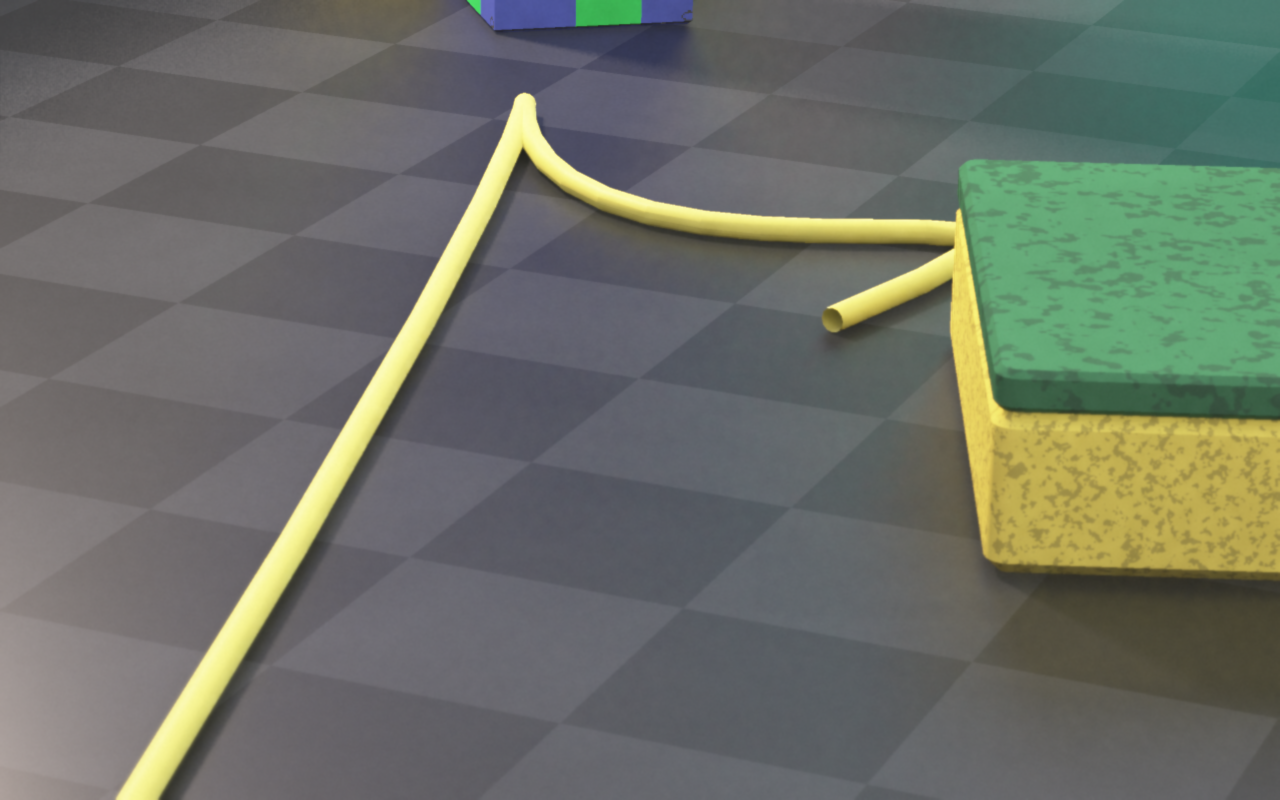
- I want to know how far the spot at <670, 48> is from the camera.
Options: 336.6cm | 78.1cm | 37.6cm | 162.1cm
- 78.1cm
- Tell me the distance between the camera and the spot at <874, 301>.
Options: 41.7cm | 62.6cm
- 62.6cm
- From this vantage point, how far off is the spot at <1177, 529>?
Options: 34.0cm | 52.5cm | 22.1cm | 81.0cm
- 52.5cm
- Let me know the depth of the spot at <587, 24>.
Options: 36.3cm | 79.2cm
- 79.2cm
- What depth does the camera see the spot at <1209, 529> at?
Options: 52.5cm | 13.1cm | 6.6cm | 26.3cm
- 52.5cm
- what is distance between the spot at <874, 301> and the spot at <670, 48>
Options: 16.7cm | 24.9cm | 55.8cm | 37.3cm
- 16.7cm
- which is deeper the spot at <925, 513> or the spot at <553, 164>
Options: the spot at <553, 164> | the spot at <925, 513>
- the spot at <553, 164>
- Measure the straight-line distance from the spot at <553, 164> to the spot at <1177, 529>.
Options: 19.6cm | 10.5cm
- 19.6cm
